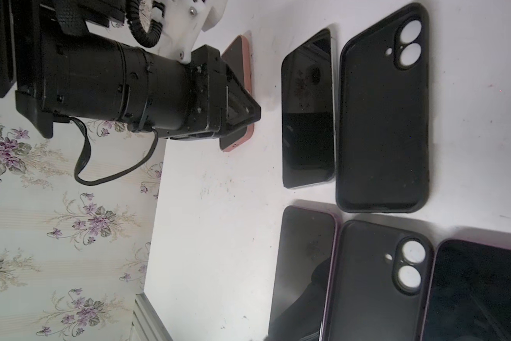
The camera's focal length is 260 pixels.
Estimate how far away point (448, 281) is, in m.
0.172
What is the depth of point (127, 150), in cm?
62.1
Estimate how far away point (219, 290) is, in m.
0.392
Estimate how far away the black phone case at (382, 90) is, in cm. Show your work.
True size ≈ 15.5 cm
Opposite edges: (382, 20), (382, 212)
Size in pixels = 212 - 20 = 192 px
Depth = focal length × true size / size in pixels = 260 × 15.5 / 192 = 21.0 cm
